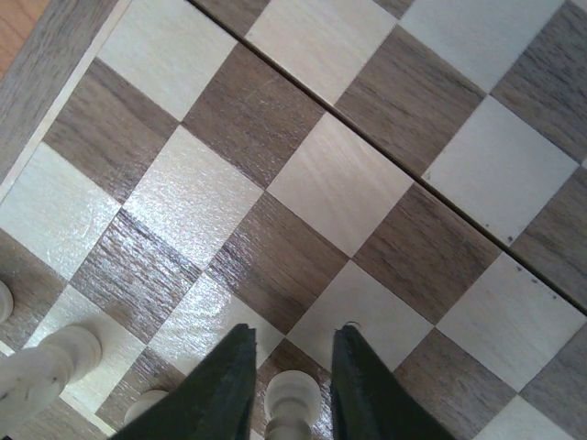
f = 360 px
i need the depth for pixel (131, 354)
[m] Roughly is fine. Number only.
0.11
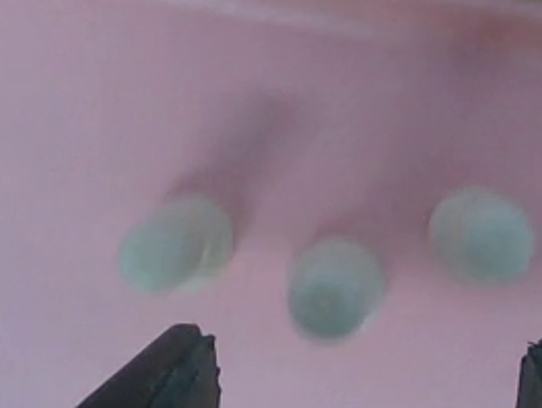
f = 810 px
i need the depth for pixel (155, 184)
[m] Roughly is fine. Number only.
0.14
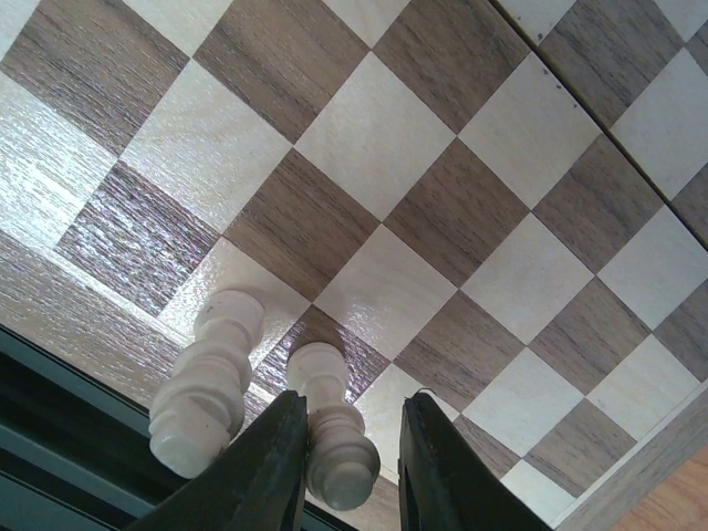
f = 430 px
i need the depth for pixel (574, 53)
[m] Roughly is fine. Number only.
0.11
